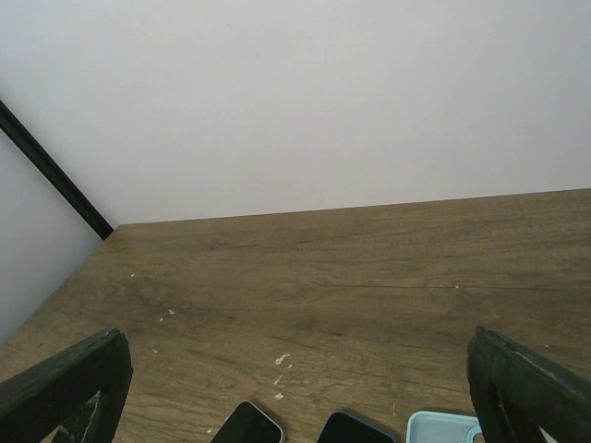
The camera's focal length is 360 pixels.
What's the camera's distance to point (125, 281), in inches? Close to 27.8 in.
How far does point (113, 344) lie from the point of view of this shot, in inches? It's 3.4 in away.
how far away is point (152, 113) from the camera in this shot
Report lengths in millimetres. Somewhere near 630 mm.
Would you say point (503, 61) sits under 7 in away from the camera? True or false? False
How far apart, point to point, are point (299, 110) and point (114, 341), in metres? Estimated: 0.485 m.
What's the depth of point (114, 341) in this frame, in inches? Roughly 3.4 in.
